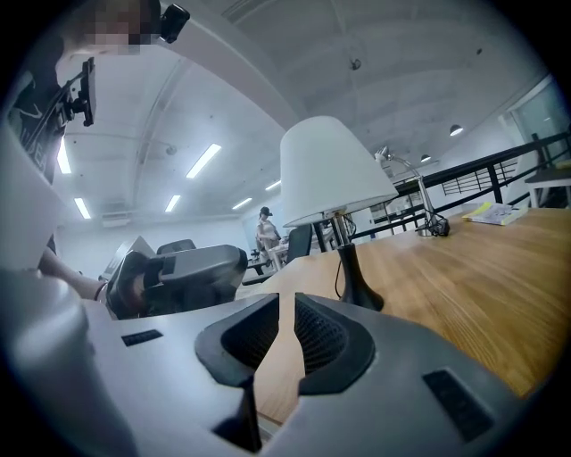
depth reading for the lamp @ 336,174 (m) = 0.161
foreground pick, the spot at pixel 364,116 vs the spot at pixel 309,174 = spot at pixel 309,174
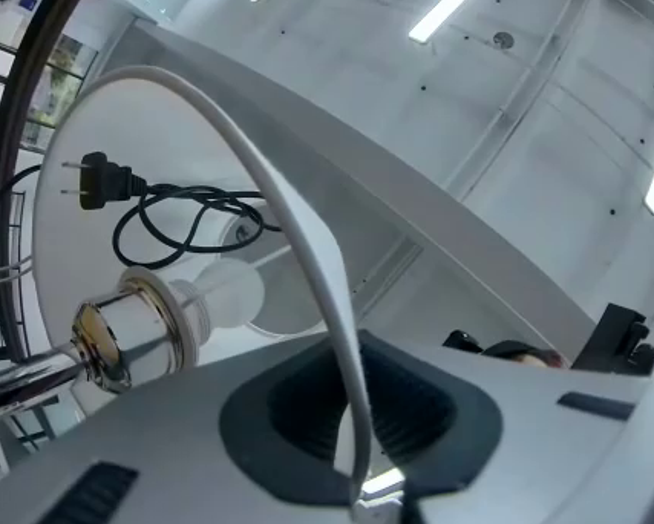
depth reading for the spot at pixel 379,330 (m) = 2.365
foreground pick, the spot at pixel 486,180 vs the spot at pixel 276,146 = spot at pixel 486,180
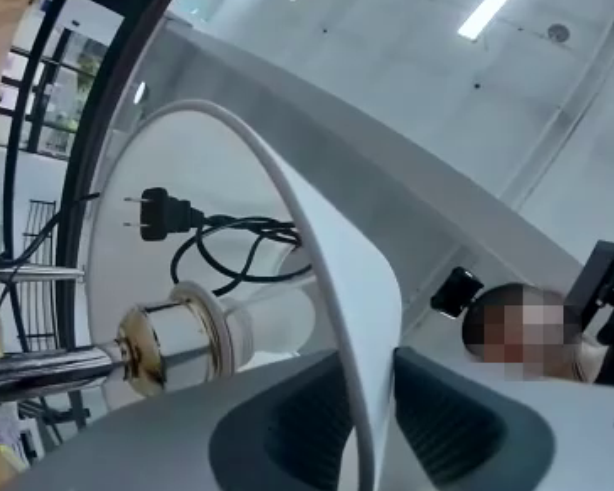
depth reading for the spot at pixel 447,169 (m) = 1.072
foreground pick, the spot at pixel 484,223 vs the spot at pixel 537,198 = spot at pixel 484,223
